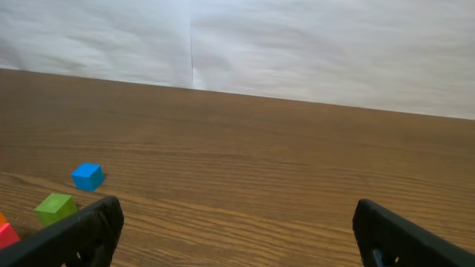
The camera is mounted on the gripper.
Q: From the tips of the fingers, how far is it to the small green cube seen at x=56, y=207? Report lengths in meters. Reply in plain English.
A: The small green cube seen at x=56, y=207 lies roughly 0.270 meters from the fingertips.
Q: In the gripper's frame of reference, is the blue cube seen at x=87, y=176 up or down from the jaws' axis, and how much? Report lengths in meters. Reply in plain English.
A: In the gripper's own frame, the vertical correction needed to align with the blue cube seen at x=87, y=176 is 0.125 meters down.
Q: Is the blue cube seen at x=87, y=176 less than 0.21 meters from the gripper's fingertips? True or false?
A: False.
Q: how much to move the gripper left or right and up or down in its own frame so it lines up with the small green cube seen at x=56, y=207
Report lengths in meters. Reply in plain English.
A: To line the gripper up with the small green cube seen at x=56, y=207 in its own frame, it should move 0.205 meters to the left and 0.126 meters down.
